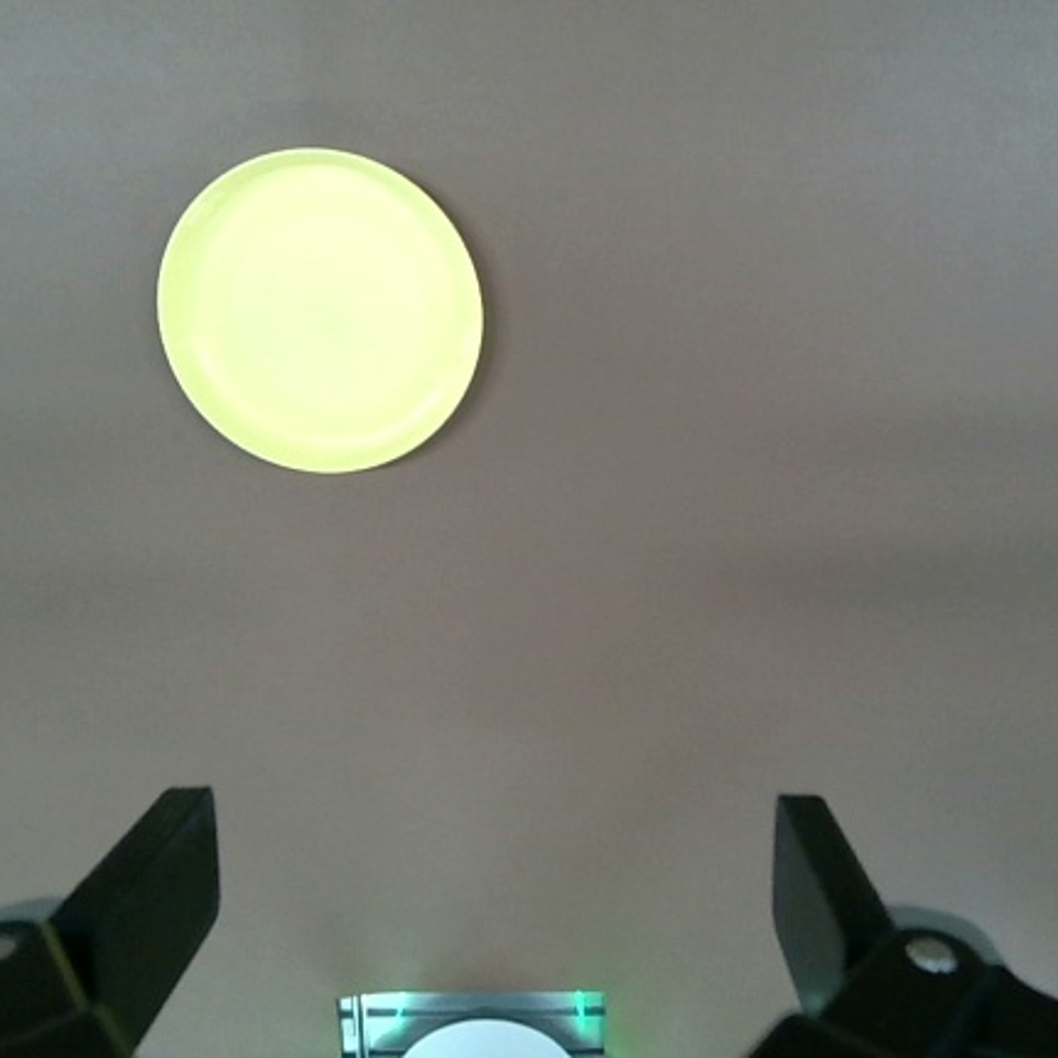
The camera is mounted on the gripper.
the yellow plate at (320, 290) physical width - 18.6 centimeters
